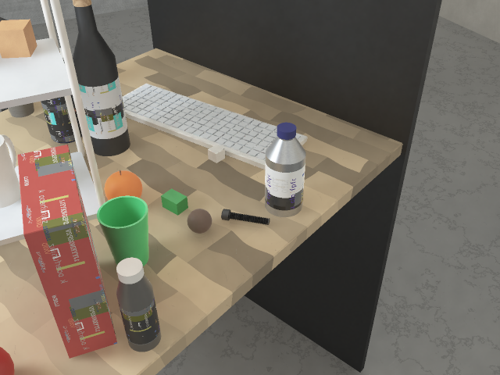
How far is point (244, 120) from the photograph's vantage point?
3.611 ft

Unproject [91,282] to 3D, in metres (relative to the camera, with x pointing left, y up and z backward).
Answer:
(0.184, -0.110, -0.610)

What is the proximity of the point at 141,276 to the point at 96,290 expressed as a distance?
5.7cm

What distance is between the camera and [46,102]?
101.0cm

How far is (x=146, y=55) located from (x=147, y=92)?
0.806 feet

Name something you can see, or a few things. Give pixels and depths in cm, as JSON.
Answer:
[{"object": "block", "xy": [16, 38], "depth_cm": 80.6}]

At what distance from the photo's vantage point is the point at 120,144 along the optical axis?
1.027 meters

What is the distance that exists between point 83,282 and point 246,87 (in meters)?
0.757

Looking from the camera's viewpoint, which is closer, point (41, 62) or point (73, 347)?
point (73, 347)

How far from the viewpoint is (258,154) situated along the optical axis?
100.2cm

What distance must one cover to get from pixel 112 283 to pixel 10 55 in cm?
39.0

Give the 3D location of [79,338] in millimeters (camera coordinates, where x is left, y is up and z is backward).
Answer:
(212, -188, -656)

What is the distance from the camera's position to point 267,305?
1.703m

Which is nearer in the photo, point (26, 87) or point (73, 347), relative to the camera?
point (73, 347)

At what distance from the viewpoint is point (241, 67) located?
1.260 metres

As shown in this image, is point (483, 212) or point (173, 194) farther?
point (483, 212)

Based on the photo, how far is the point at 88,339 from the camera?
2.174ft

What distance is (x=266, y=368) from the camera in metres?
1.552
